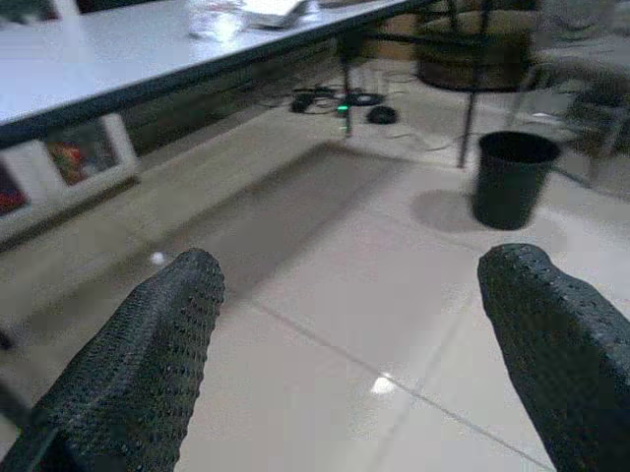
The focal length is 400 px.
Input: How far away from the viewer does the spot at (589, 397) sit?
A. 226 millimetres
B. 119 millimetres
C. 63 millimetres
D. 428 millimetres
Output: C.
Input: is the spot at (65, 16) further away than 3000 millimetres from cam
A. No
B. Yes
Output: A.
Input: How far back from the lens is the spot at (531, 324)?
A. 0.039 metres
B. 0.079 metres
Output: B.
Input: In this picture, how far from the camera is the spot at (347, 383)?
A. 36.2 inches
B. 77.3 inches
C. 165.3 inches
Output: A.
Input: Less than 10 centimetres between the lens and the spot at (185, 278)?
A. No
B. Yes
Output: B.
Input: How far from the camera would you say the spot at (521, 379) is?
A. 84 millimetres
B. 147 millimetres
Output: A.
